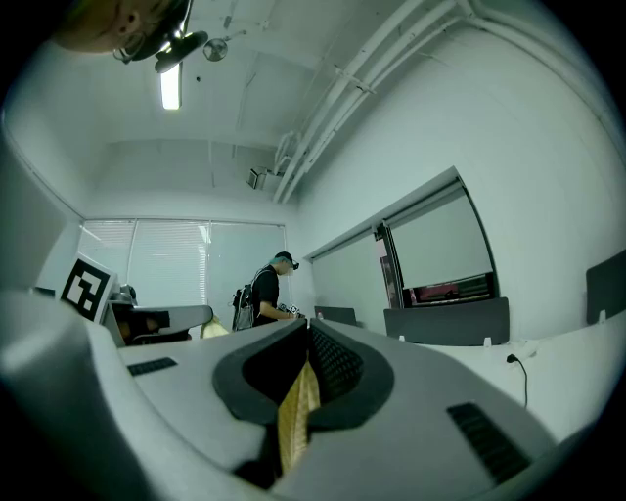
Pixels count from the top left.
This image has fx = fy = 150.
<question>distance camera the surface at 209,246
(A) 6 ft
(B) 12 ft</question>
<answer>A</answer>
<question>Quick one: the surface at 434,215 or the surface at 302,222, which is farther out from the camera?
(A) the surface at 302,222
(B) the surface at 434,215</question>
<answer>A</answer>
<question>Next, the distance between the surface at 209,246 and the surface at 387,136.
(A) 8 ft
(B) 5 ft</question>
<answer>A</answer>
